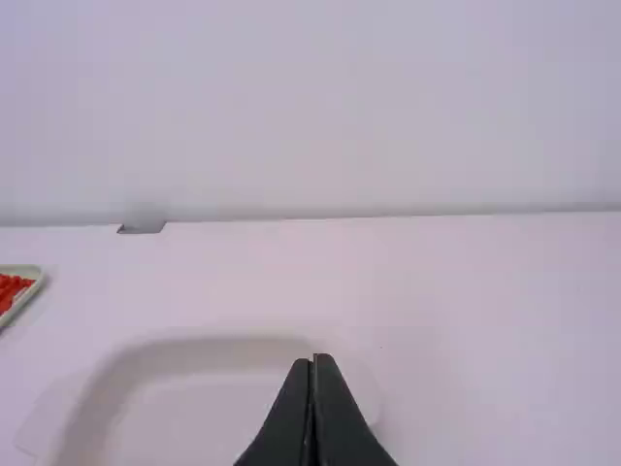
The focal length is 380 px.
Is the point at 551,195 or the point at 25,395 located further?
the point at 551,195

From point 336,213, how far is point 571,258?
323 millimetres

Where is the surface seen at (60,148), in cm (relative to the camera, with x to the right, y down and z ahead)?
(-36.0, -12.8, 54.1)

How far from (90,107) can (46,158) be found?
4.34 inches

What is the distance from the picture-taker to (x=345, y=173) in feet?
1.868

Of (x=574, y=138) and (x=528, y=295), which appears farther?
(x=574, y=138)

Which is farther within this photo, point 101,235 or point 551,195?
point 551,195

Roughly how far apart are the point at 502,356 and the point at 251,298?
0.837 feet

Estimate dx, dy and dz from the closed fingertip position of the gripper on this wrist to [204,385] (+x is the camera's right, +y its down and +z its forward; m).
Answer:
(-0.092, 0.091, 0.225)

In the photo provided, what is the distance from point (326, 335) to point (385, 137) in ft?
1.012

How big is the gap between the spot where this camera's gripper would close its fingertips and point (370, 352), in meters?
0.272

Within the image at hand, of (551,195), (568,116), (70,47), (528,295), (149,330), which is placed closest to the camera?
(149,330)

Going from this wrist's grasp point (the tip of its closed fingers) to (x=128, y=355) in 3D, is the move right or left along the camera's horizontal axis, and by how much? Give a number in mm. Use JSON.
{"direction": "left", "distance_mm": 151}

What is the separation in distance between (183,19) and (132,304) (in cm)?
35.1

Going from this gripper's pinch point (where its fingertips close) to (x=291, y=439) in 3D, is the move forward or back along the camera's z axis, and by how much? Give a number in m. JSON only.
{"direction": "back", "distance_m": 0.036}

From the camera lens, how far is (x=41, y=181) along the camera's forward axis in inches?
22.17

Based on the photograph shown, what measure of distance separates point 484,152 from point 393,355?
362 mm

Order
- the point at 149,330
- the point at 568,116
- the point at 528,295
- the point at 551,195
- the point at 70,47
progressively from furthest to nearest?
the point at 551,195 > the point at 568,116 > the point at 70,47 > the point at 528,295 > the point at 149,330

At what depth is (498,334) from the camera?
14.54 inches

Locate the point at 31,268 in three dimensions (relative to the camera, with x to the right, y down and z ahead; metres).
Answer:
(-0.344, 0.038, 0.462)

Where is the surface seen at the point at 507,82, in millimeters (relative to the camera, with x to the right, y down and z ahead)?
(266, -211, 511)

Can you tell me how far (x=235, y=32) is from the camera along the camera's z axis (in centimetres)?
47.8

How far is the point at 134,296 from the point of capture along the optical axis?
426mm

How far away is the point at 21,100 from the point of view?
0.509 meters

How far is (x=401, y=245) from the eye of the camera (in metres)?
0.512

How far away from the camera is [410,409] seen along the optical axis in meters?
0.301

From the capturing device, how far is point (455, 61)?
19.59 inches
